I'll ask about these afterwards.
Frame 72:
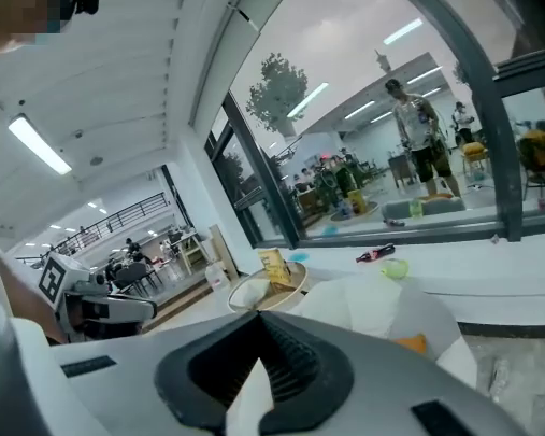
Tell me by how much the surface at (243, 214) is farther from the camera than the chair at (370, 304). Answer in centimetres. 183
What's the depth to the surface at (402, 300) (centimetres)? 47
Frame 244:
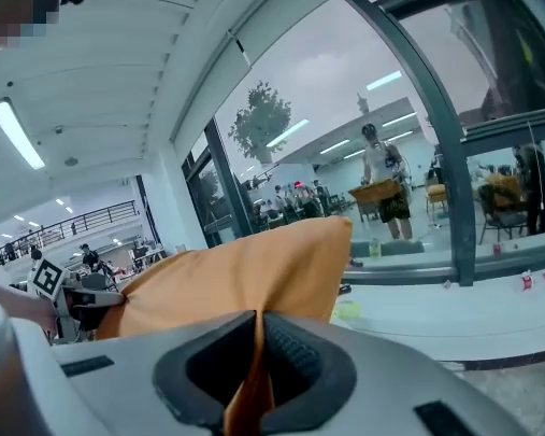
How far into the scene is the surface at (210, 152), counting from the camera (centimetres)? 161
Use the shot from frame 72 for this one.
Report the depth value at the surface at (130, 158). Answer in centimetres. 241
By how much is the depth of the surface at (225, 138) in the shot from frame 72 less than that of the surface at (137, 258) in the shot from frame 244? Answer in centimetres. 76
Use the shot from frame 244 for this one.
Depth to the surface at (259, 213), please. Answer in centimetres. 168
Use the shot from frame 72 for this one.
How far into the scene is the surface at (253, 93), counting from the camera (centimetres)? 132
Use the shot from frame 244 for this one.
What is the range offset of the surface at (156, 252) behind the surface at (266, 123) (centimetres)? 154
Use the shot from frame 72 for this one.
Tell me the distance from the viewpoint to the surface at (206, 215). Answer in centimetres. 267
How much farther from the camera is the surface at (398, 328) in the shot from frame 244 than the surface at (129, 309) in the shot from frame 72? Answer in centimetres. 40
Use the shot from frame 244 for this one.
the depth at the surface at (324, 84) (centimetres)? 86
